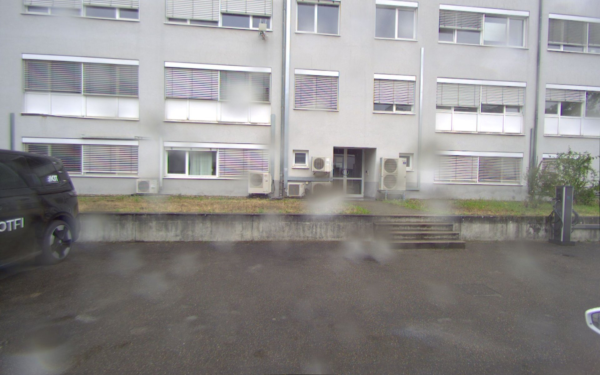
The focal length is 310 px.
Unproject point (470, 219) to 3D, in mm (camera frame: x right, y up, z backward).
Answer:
(4430, -747, -8092)

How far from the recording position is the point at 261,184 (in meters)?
12.5

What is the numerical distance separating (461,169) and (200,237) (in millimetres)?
11840

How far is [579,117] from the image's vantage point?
574 inches

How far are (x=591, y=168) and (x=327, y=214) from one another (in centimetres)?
1489

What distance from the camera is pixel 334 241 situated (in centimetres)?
765

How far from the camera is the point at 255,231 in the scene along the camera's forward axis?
7.50m

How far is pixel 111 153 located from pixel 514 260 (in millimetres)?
14369

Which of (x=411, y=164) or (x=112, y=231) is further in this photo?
(x=411, y=164)

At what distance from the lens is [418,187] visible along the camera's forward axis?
1367 cm

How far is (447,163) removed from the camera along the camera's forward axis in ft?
45.5

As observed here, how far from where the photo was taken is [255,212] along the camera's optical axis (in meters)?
7.56

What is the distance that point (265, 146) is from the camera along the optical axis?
1293cm

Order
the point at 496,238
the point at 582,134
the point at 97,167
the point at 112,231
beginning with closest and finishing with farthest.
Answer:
1. the point at 112,231
2. the point at 496,238
3. the point at 97,167
4. the point at 582,134

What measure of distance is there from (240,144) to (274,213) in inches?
237

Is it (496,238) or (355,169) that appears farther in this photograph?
(355,169)

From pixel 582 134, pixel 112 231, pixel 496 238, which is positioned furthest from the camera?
pixel 582 134

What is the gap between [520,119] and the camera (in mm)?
14218

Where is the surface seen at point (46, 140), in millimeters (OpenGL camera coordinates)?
(-10021, 1855, -12065)

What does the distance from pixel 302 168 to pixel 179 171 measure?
5124 mm

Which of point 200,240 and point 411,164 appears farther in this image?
point 411,164

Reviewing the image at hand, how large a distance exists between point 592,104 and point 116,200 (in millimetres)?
22978

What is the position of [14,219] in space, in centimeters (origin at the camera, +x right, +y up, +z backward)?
(-425, -42, -454)
